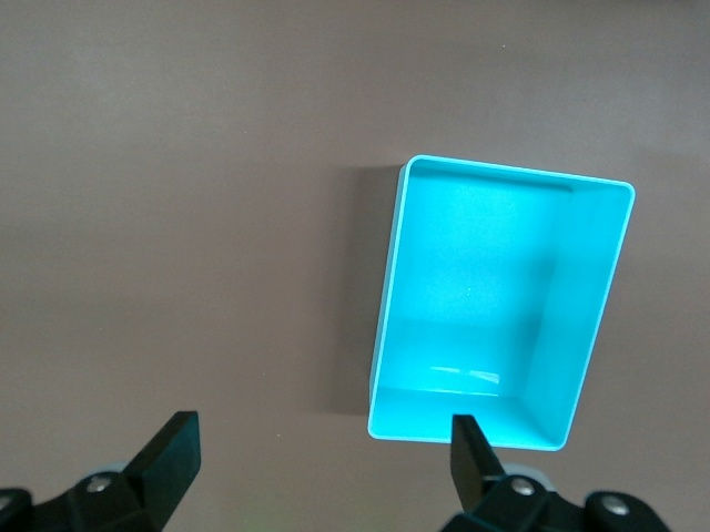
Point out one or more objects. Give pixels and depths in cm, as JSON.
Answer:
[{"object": "bin", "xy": [478, 288], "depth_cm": 55.5}]

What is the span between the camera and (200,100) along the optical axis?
48.5 cm

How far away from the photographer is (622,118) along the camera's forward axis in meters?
0.511

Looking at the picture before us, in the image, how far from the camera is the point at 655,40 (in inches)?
19.34

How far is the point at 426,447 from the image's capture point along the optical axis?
24.00 inches

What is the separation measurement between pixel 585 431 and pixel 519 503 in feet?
2.040

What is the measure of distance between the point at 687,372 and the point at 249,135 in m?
0.671

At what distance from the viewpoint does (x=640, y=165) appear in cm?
52.6

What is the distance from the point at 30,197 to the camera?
50.1 cm

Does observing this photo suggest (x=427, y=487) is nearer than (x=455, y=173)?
No

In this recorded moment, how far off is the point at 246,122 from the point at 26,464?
21.92 inches

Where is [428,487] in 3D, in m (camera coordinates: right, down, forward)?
(0.104, 0.322, 0.626)

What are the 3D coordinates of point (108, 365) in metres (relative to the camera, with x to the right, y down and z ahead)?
(-0.326, 0.128, 0.557)

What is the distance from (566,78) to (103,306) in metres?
0.627

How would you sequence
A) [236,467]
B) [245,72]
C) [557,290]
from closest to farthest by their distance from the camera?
[245,72] → [557,290] → [236,467]

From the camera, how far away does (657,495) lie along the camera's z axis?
0.648m

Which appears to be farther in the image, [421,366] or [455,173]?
[421,366]

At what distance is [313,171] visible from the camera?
0.510 m
